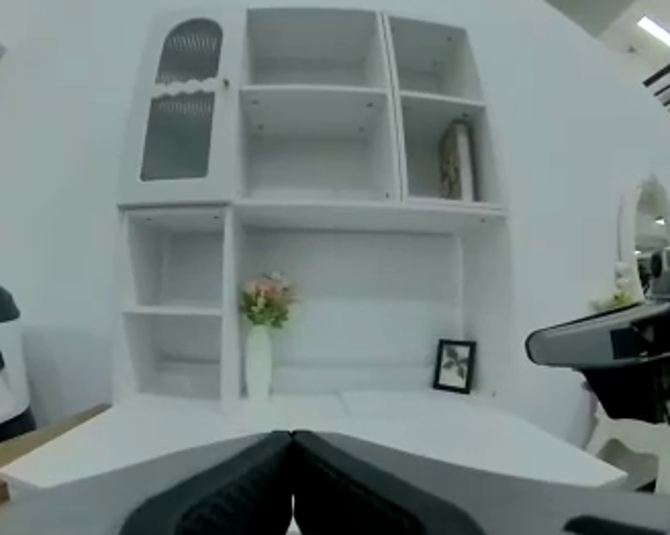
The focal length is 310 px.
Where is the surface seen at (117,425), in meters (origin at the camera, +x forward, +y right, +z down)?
(0.504, -0.450, 0.336)

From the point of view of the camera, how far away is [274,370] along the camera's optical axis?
891mm

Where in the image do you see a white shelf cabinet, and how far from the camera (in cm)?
(319,203), 71.6 cm

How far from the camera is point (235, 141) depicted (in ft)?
2.34

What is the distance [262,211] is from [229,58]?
1.447 feet

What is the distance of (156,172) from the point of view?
0.67 m

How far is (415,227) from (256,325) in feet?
1.79

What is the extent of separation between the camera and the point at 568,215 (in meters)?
1.08

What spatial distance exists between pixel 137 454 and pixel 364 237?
0.82 meters

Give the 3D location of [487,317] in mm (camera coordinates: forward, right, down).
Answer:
(864, 445, 141)

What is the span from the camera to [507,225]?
775mm

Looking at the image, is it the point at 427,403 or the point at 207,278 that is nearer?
the point at 427,403

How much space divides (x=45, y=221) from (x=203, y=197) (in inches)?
31.54

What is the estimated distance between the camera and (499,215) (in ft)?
2.55

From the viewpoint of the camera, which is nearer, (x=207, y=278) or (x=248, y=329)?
(x=248, y=329)

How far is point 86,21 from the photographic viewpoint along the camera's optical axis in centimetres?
96.4

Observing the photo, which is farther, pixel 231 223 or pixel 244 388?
pixel 244 388

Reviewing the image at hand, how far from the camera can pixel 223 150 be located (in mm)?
685
